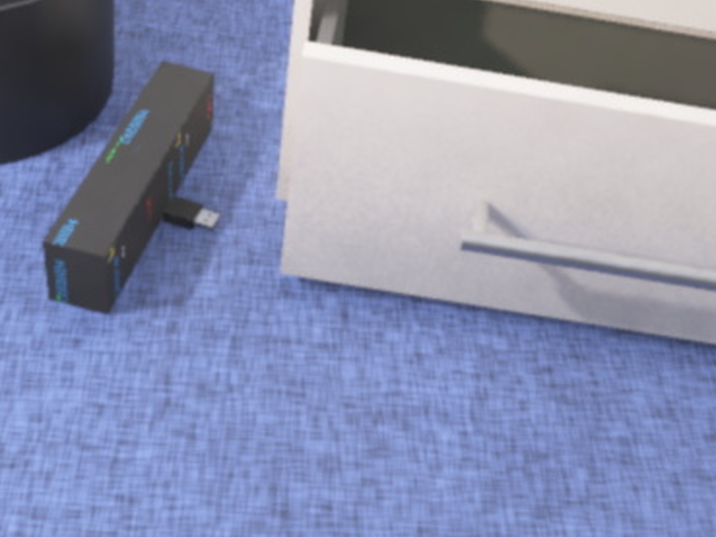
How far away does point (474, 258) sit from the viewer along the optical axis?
0.647 meters

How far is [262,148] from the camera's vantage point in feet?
2.516

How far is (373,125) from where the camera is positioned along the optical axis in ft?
1.929

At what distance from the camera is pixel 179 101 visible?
2.344ft

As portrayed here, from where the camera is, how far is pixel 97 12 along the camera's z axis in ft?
2.339

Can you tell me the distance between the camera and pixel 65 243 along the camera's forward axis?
619mm
